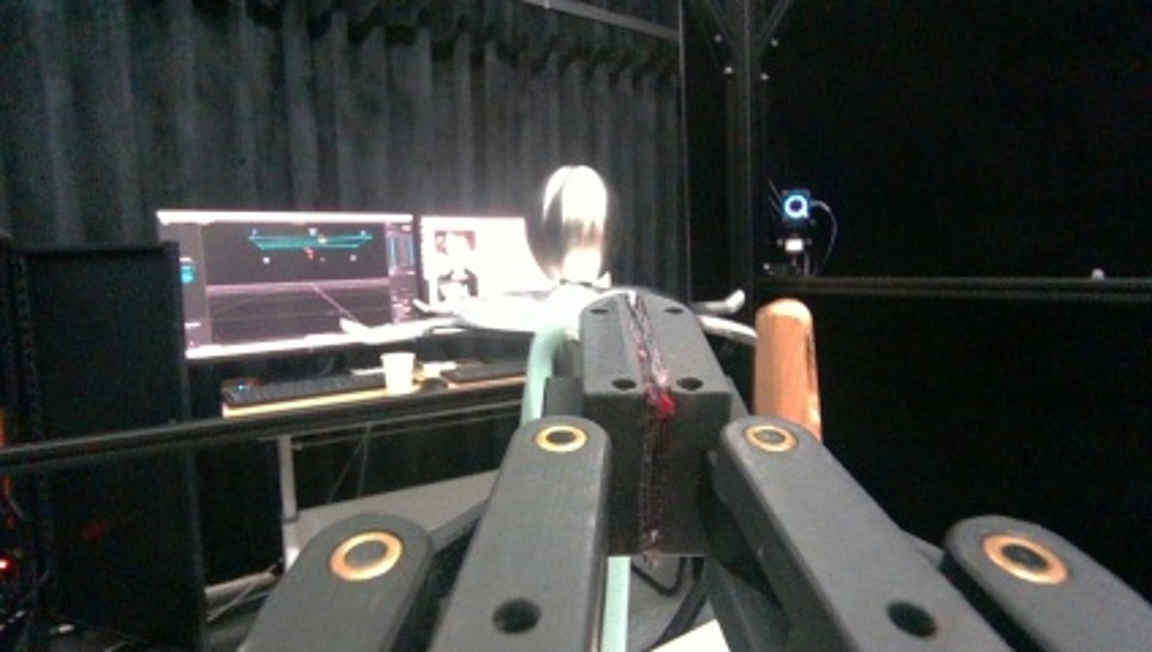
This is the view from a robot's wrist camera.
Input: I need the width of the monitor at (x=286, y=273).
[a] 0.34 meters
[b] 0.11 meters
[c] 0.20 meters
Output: [a] 0.34 meters
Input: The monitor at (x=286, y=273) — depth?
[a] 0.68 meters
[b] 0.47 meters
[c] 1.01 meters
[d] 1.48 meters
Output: [d] 1.48 meters
